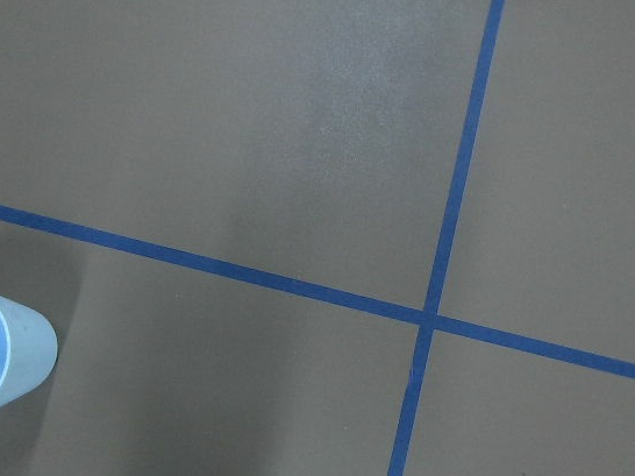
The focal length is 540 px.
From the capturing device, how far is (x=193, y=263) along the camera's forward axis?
37.0 cm

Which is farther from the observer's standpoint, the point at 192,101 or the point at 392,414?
the point at 192,101

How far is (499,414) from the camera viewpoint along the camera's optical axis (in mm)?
364

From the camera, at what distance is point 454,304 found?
0.38m

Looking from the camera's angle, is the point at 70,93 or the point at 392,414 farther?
the point at 70,93

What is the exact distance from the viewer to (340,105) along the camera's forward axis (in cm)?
39.5

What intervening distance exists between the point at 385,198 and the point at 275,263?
0.09 meters

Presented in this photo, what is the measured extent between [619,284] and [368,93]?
22.7cm

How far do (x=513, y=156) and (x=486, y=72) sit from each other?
0.220ft

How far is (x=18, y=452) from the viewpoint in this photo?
342 mm

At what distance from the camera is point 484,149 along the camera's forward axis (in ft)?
1.30

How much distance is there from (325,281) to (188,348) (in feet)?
0.34

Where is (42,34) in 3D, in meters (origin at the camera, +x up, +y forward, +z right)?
(0.148, 0.392, -0.200)

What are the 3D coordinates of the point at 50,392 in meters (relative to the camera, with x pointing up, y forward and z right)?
(-0.102, 0.350, -0.176)

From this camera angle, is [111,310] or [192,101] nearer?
[111,310]

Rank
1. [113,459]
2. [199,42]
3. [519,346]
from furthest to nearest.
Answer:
[199,42] > [519,346] > [113,459]

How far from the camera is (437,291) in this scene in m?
0.38

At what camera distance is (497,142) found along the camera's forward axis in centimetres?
39.8

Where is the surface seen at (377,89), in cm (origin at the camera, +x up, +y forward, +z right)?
(11.0, 39.9, 4.4)

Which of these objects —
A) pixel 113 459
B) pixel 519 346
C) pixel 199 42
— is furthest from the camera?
pixel 199 42

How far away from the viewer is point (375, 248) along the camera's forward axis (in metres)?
0.38

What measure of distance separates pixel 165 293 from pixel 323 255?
0.11 metres

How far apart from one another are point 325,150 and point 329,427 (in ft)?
0.63
